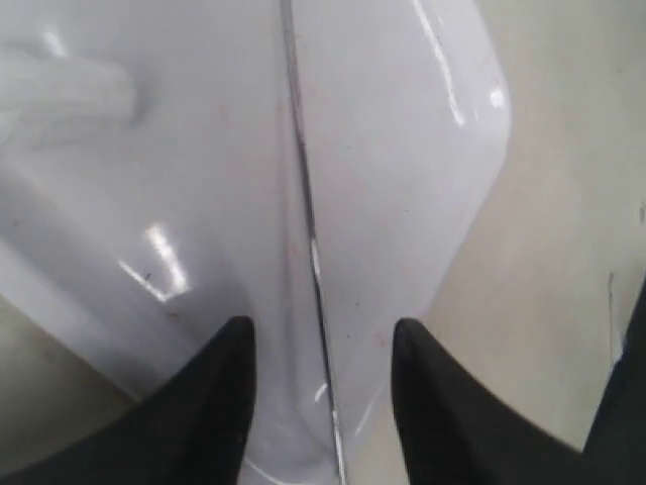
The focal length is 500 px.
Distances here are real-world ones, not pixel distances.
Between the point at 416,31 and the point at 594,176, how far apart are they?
0.22 metres

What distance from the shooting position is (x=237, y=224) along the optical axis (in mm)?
137

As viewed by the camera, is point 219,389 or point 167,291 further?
point 167,291

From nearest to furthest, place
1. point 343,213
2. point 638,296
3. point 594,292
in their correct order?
point 343,213
point 594,292
point 638,296

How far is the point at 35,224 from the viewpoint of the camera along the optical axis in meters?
0.10

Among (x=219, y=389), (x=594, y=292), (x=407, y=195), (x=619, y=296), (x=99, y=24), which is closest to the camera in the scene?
(x=219, y=389)

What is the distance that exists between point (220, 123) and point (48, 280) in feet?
0.19

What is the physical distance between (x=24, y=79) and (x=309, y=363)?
106mm

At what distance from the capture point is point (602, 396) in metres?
0.35

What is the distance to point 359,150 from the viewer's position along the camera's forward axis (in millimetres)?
173

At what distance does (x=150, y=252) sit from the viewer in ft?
0.39

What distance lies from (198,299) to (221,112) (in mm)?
50

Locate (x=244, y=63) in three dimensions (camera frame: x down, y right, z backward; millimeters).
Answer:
(-44, -21, -139)

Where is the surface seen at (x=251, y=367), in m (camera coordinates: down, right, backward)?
(0.032, -0.015, -0.110)

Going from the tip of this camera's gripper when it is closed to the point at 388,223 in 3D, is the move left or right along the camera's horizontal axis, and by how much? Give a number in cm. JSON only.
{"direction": "right", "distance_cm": 2.3}

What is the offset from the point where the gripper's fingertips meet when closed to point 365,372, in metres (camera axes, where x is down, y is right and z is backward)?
(0.020, 0.013, -0.049)

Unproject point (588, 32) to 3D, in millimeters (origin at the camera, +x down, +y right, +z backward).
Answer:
(-129, 185, -348)

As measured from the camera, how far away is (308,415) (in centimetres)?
15.2

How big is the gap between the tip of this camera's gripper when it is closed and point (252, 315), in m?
0.03

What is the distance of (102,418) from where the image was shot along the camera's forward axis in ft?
0.37

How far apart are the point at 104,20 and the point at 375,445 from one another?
0.15 meters

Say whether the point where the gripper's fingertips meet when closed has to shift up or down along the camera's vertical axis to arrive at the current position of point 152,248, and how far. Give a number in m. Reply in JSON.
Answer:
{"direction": "up", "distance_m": 0.025}

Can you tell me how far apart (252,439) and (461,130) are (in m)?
0.15

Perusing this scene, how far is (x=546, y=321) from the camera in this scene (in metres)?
0.28

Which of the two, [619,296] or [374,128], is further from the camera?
[619,296]

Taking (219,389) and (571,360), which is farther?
(571,360)

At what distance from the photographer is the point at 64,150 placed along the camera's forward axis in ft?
0.35
